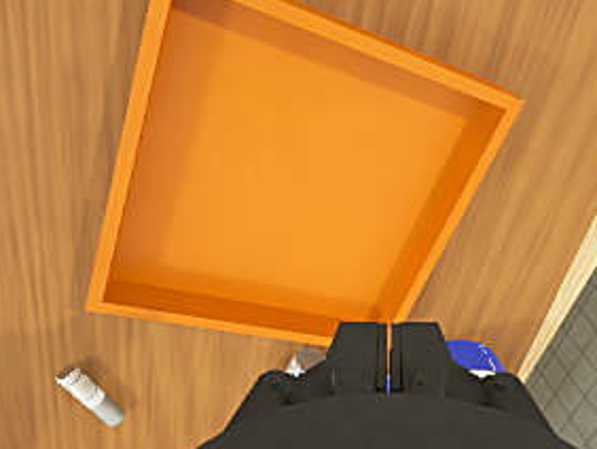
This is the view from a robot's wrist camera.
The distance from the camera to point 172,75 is 224 millimetres.
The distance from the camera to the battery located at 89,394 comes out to 300 millimetres.
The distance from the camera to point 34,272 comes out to 268 millimetres.
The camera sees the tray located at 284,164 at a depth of 249 millimetres.
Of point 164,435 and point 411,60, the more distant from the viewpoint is point 164,435.
